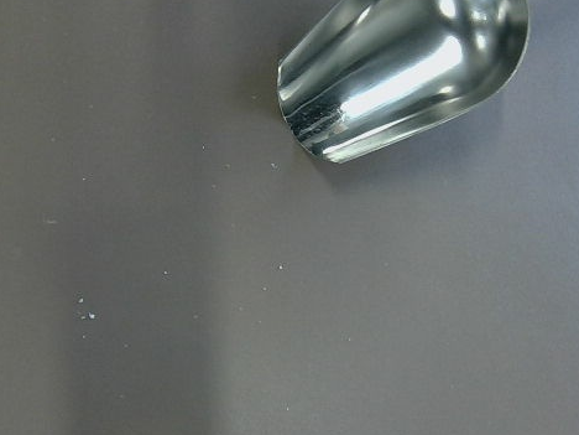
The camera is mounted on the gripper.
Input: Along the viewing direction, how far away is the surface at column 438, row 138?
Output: 0.348m
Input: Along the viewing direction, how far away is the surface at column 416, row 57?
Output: 0.323m
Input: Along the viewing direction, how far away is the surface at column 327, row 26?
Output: 0.327m
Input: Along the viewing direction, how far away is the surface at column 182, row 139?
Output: 0.349m
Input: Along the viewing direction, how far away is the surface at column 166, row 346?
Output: 0.349m
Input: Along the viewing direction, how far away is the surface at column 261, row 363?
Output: 0.348m
